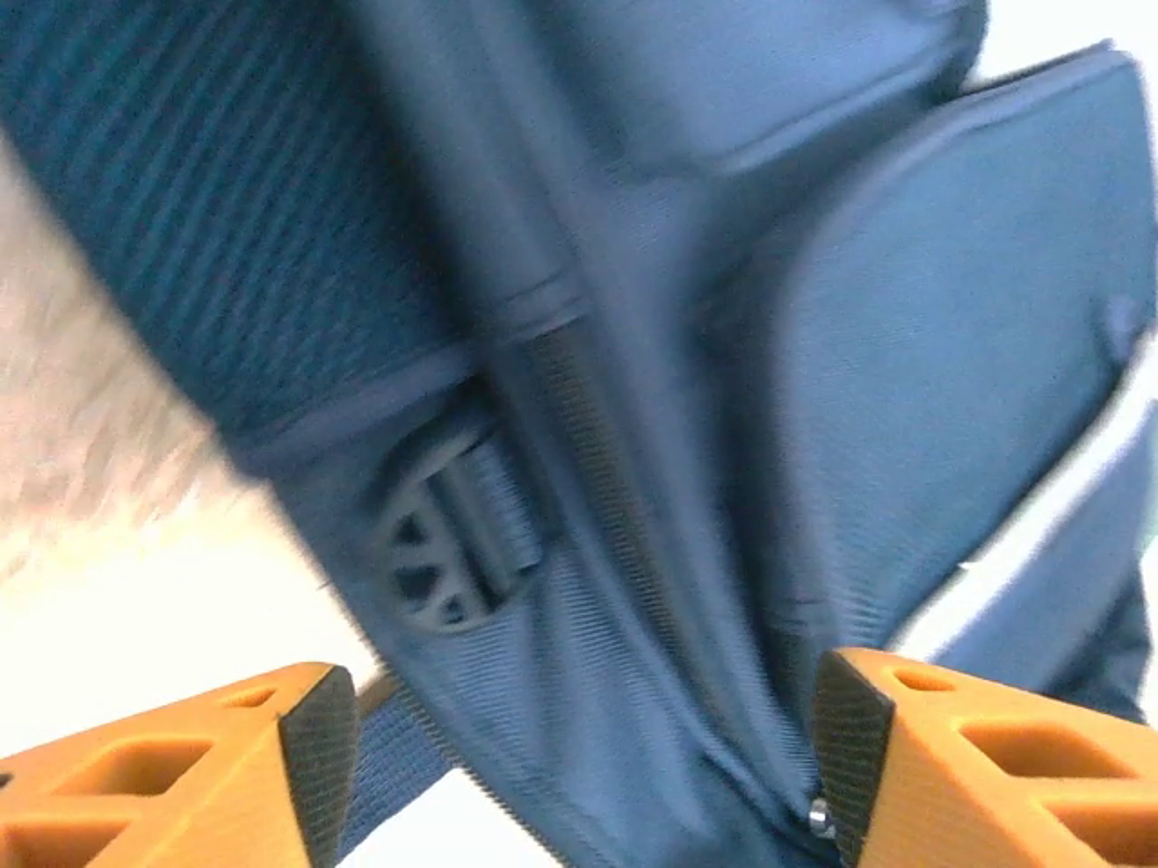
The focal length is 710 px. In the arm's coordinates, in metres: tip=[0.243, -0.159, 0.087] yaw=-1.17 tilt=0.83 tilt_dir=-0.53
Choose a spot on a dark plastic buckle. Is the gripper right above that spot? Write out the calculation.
Dark plastic buckle: at (435, 543)
Spot straight below the gripper: (449, 632)
Error right in the picture ≈ -0.003 m
Error up in the picture ≈ 0.015 m
Picture right, in the arm's axes = (cos(yaw), sin(yaw)) = (cos(-1.17), sin(-1.17)) = (0.390, -0.921)
Picture up, in the arm's axes = (-sin(yaw), cos(yaw)) = (0.921, 0.390)
Move = error right × picture right + error up × picture up = -0.003 × (0.390, -0.921) + 0.015 × (0.921, 0.390) = (0.013, 0.009) m
New position = tip + move = (0.243, -0.159) + (0.013, 0.009) = (0.256, -0.150) m
Distance to move = √(0.013² + 0.009²) = 0.016 m
Lined up (within 0.02 m)? 0.016 < 0.02, so yes
